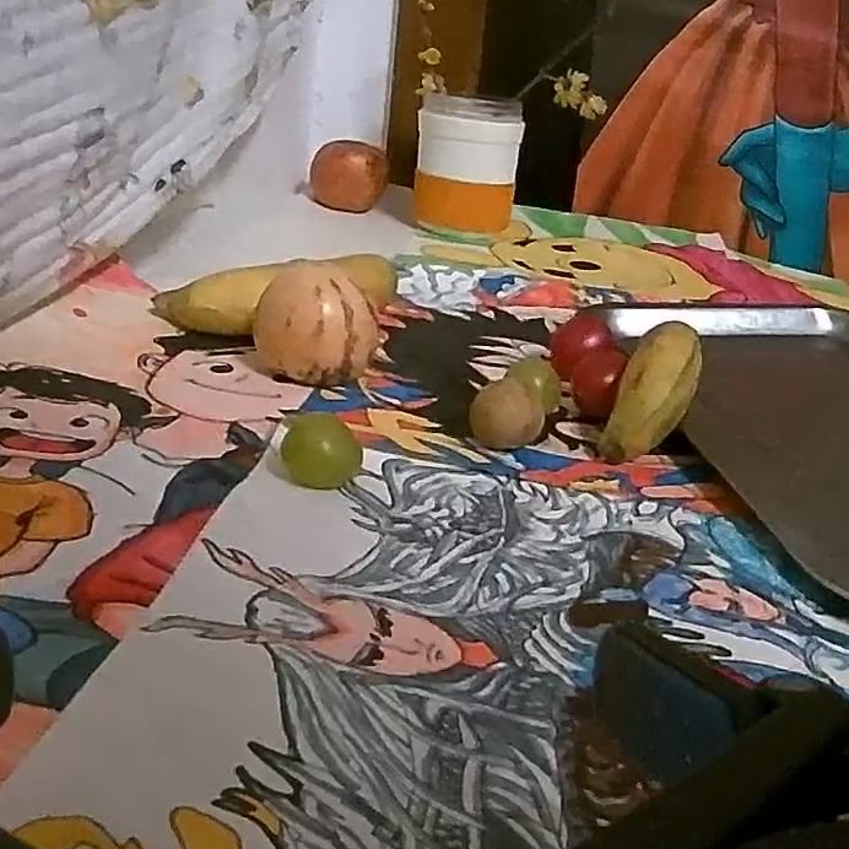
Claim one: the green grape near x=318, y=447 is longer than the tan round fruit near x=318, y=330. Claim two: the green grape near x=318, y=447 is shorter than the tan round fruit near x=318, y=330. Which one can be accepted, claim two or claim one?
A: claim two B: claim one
A: claim two
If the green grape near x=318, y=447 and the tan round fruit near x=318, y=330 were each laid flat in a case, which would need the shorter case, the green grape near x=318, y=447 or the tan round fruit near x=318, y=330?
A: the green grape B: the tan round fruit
A: the green grape
